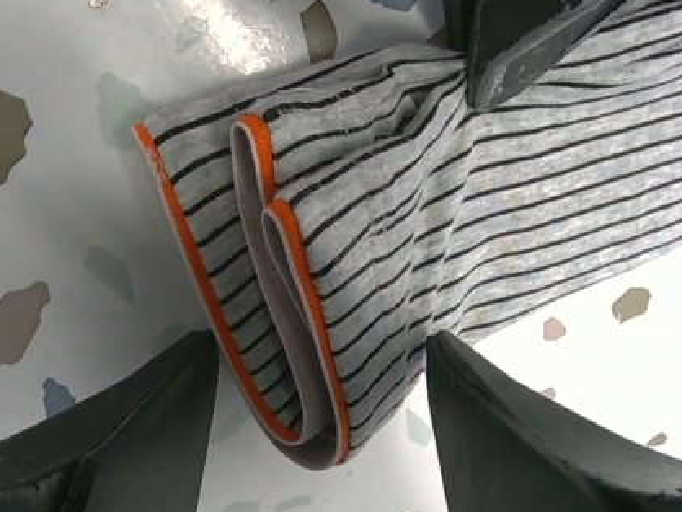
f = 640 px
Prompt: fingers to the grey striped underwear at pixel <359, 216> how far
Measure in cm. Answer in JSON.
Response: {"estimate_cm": 4.0}

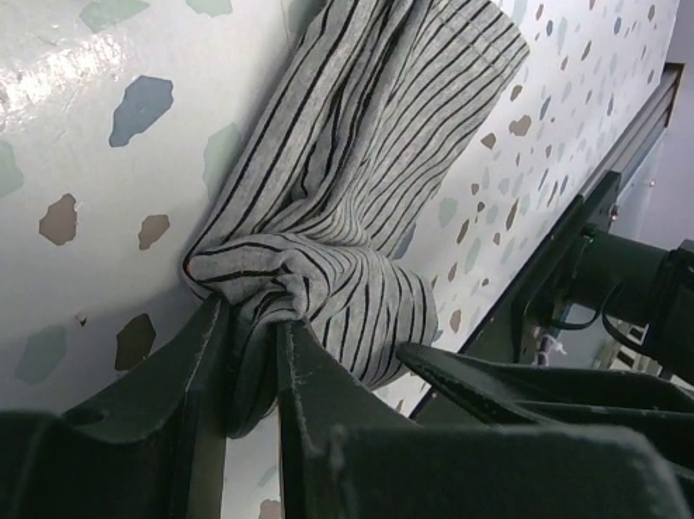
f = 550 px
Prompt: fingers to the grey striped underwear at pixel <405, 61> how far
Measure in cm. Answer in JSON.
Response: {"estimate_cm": 7.8}

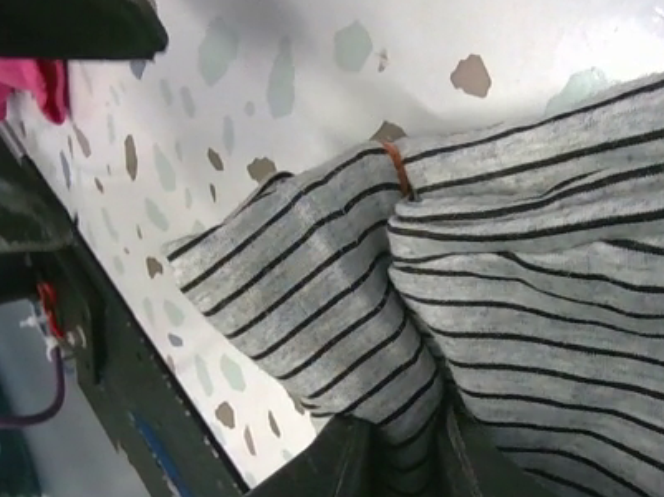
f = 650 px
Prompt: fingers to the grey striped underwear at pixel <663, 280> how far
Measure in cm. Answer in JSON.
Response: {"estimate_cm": 7.0}

